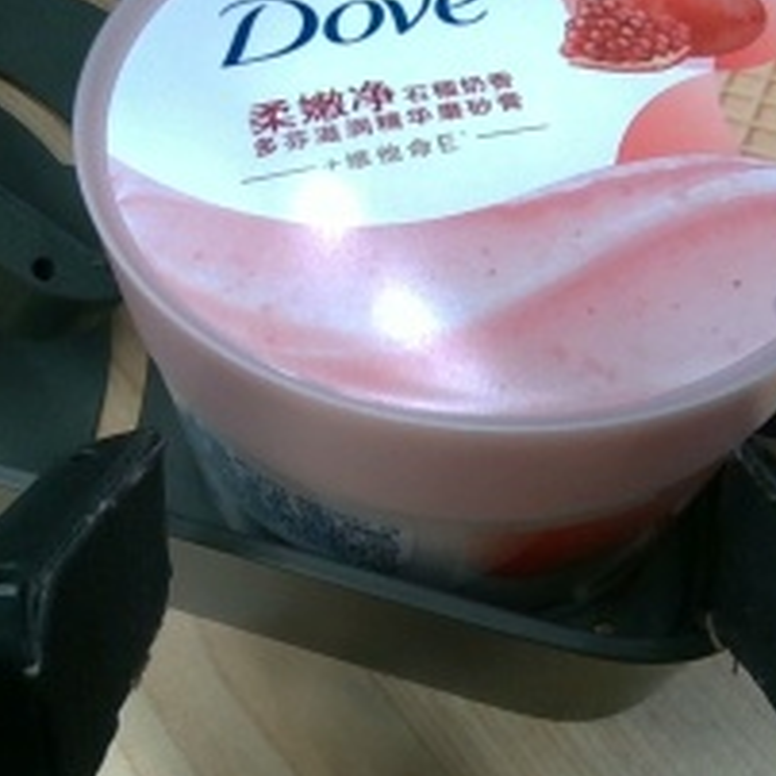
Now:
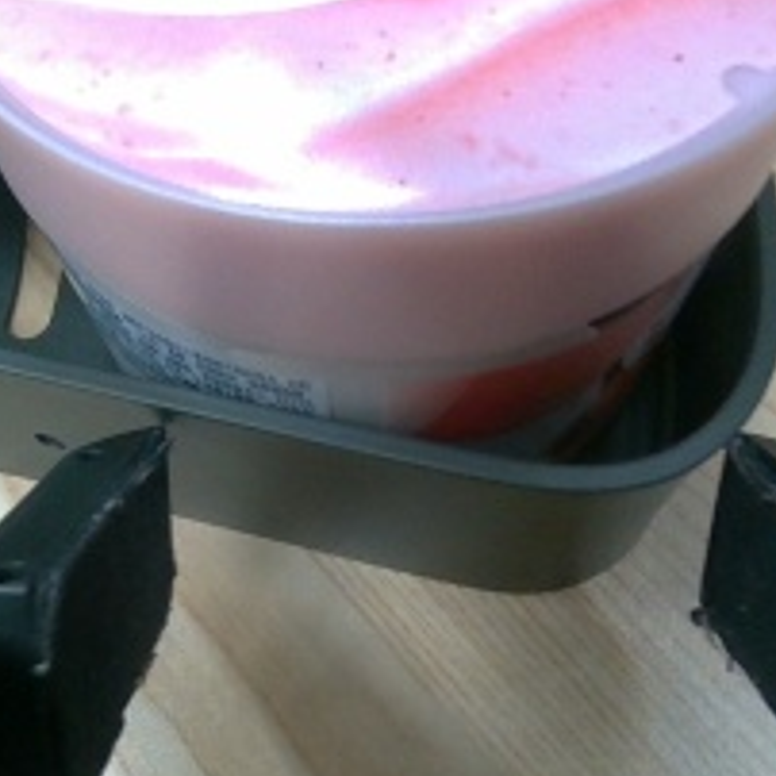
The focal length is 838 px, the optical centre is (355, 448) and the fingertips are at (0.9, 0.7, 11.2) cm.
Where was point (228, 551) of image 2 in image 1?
[295, 667]
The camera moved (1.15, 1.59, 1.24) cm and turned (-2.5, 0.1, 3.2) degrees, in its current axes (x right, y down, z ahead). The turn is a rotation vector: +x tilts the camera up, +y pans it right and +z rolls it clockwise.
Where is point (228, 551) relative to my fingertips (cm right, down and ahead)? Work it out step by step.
Match in image 1: (295, 667)
Lens distortion: small
Without the rotation = (295, 667) rotated by (2.5, -0.1, -3.2) degrees = (305, 631)
Shift in y = 631 − 551 = 80 px
Pixels from centre = 631 − 448 = 183 px
Depth = (focal length × move down − pixels from centre × move ahead) ÷ shift = (838 × 1.59 − 183 × 1.24) ÷ 80 = (1332.42 − 226.92) ÷ 80 = 1105.5 ÷ 80 = 13.8 cm
Right of the camera = (x − centre x) × depth ÷ focal length = (228 − 355) × 13.8 ÷ 838 = -2.1 cm
Down from the camera = (y − centre y) × depth ÷ focal length = (551 − 448) × 13.8 ÷ 838 = 1.7 cm
From the fingertips = (right, down, depth) − fingertips = (-2.1, 1.7, 13.8) − (0.9, 0.7, 11.2) = (-3.0, 1.0, 2.6) cm
Would closing now pinch that exact spot? no
